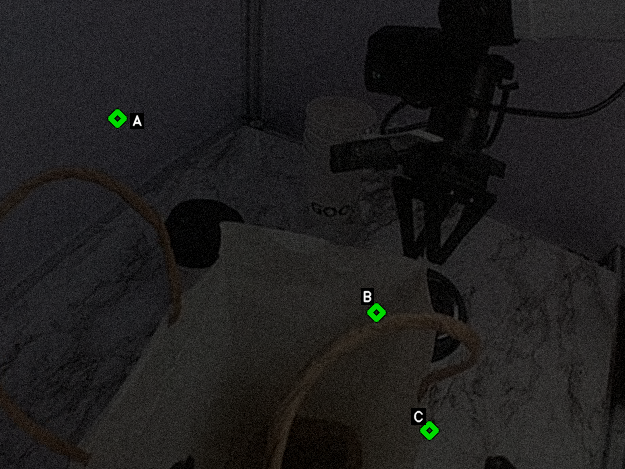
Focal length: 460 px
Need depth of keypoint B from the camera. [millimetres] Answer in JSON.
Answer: {"value_mm": 261}
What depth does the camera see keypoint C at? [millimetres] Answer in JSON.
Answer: {"value_mm": 427}
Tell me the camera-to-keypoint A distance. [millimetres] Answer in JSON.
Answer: {"value_mm": 613}
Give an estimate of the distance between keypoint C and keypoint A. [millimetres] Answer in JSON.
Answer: {"value_mm": 576}
